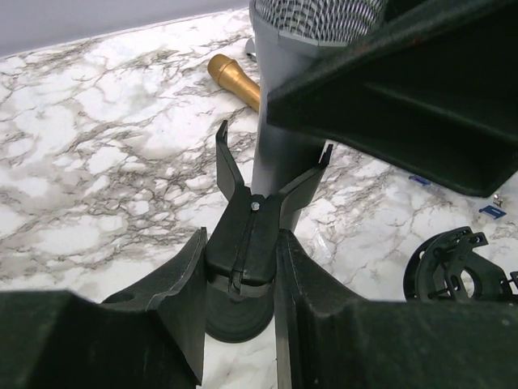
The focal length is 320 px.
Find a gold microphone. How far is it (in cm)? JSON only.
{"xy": [227, 73], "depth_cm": 51.8}
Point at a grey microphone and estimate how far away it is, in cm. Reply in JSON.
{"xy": [297, 32], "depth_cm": 9.9}
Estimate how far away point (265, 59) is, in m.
0.114
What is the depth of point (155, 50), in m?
0.569
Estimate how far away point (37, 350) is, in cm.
3.6
